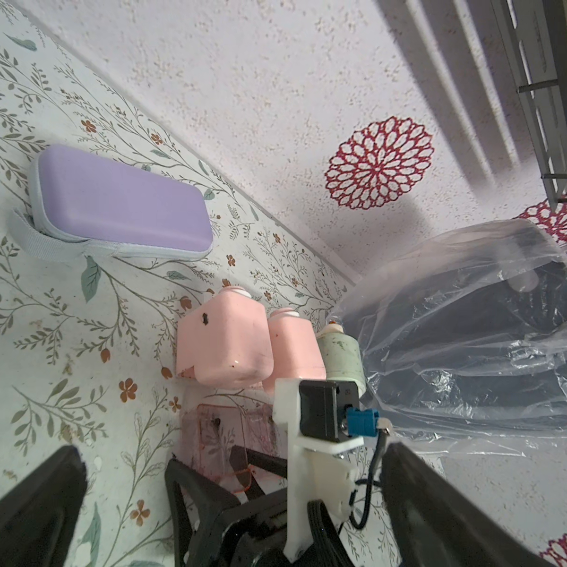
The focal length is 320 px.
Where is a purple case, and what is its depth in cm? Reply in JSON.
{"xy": [100, 201], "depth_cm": 24.3}
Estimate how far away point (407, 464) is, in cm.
8.5
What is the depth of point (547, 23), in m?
0.281
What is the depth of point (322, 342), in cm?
36.6
